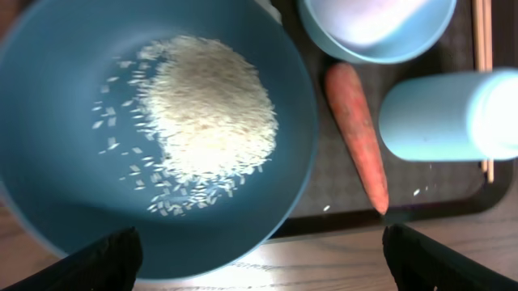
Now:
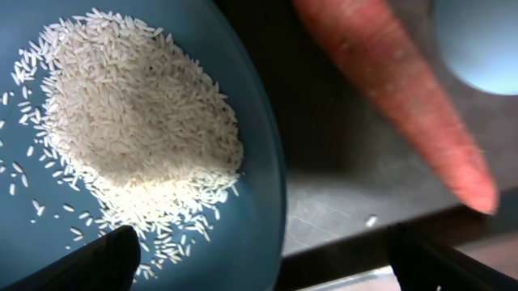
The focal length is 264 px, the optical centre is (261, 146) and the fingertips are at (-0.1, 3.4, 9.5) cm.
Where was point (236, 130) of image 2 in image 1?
[275, 134]
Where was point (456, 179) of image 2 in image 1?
[374, 189]
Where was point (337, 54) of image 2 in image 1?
[339, 113]
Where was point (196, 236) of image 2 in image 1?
[222, 192]
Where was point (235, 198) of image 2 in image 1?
[259, 173]
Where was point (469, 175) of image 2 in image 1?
[380, 189]
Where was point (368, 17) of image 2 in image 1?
[358, 102]
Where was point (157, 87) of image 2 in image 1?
[240, 95]
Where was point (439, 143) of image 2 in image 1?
[371, 169]
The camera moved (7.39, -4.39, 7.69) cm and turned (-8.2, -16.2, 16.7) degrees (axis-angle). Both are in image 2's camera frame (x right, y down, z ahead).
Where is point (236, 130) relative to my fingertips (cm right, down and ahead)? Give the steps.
In image 1: (275, 134)
Lens distortion: small
With the camera's turn undone = (275, 134) rotated by (8.2, 16.2, -16.7) degrees = (343, 79)
Parallax in x = 343 - 236 = 107 px
Pixels from centre = 343 - 261 = 82 px
Depth = (focal length · move right - pixels from centre · move ahead) / parallax = (264 · 7.39 - 82 · 7.69) / 107 = (1950.96 - 630.58) / 107 = 1320.38 / 107 = 12.3 cm
Right of the camera = (x - centre x) · depth / focal length = (236 - 261) · 12.3 / 264 = -1.2 cm
Down from the camera = (y - centre y) · depth / focal length = (130 - 146) · 12.3 / 264 = -0.7 cm
From the fingertips = (right, down, depth) - fingertips = (-1.2, -0.7, 12.3) - (-0.1, 3.4, 9.5) = (-1.1, -4.1, 2.8) cm
Would closing now pinch that exact spot? no
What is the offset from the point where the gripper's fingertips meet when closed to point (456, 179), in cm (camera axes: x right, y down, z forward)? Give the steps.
In image 1: (374, 189)
Lens distortion: small
With the camera's turn undone = (374, 189) rotated by (8.2, 16.2, -16.7) degrees = (480, 103)
Parallax in y = 103 - 179 = -76 px
Pixels from centre = 103 - 146 = -43 px
Depth = (focal length · move down - pixels from centre · move ahead) / parallax = (264 · (-4.39) - (-43) · 7.69) / (-76) = (-1158.96 - (-330.67)) / (-76) = -828.29 / (-76) = 10.9 cm
Right of the camera ≈ 8.2 cm
Down from the camera ≈ 1.4 cm
From the fingertips = (right, down, depth) - fingertips = (8.2, 1.4, 10.9) - (-0.1, 3.4, 9.5) = (8.3, -2.0, 1.4) cm
Would closing now pinch that exact spot? no
